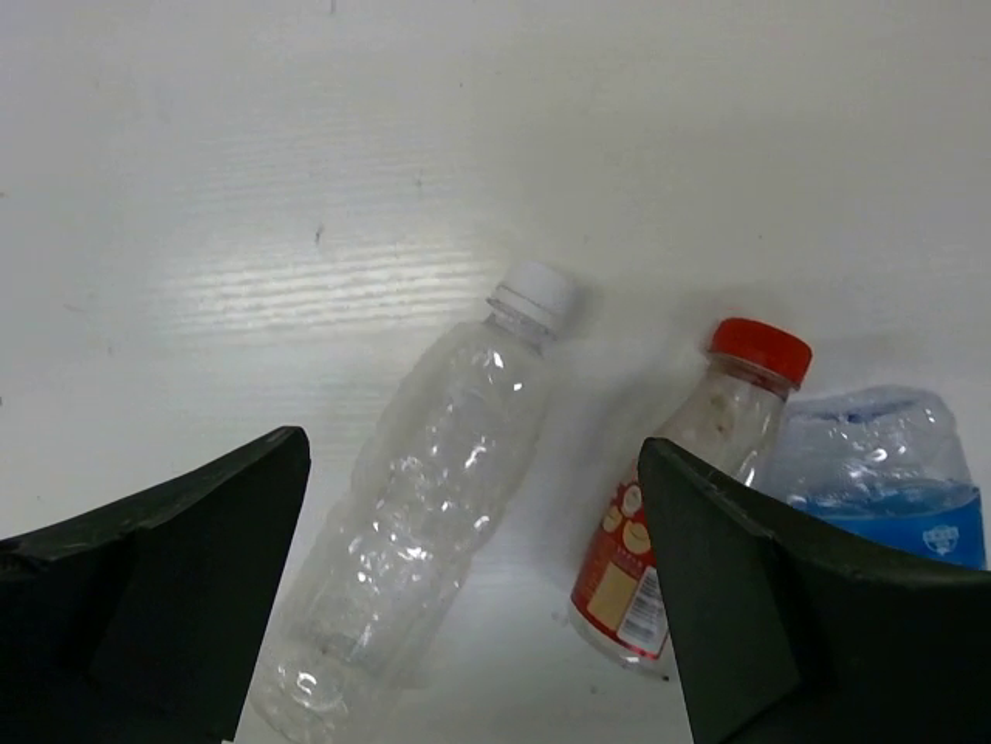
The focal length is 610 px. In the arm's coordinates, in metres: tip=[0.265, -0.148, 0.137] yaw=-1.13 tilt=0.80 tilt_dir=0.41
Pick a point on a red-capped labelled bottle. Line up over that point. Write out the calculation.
Red-capped labelled bottle: pixel (722, 419)
Where the gripper would land: (474, 391)
Error right in the image ≈ 0.099 m
Error up in the image ≈ -0.007 m
Image right, in the arm's axes = (cos(yaw), sin(yaw)) = (cos(-1.13), sin(-1.13)) = (0.427, -0.904)
Image up, in the arm's axes = (-sin(yaw), cos(yaw)) = (0.904, 0.427)
Move = error right × image right + error up × image up = 0.099 × (0.427, -0.904) + (-0.007) × (0.904, 0.427) = (0.036, -0.092) m
New position = tip + move = (0.265, -0.148) + (0.036, -0.092) = (0.301, -0.240) m
Length of the move = √(0.036² + (-0.092)²) = 0.099 m
Lined up before the move (within 0.02 m)? 0.099 ≥ 0.02, so no
